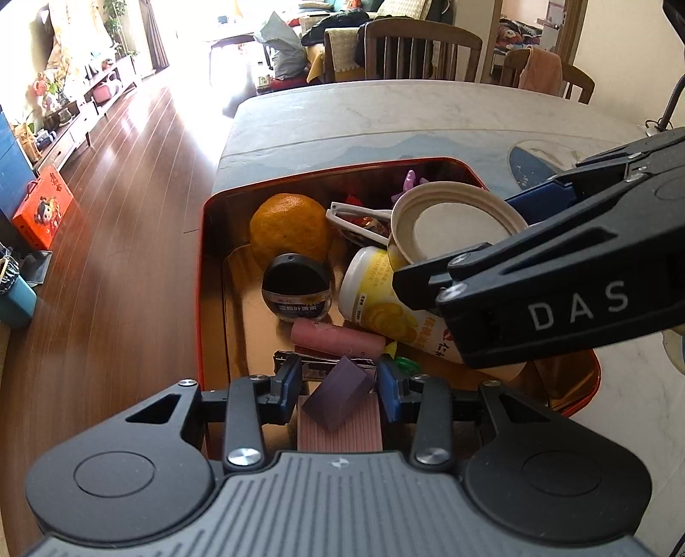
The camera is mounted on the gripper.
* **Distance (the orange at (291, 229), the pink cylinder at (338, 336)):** 6.5 cm
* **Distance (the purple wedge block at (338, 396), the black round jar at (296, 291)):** 5.8 cm
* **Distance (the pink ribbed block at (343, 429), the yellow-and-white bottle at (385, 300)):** 6.9 cm
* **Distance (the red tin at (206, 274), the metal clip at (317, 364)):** 7.7 cm
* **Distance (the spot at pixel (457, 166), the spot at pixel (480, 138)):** 19.6 cm
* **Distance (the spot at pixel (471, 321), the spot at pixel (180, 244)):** 141.3 cm
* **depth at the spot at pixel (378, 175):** 21.0 cm
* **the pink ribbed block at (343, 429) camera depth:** 15.1 cm
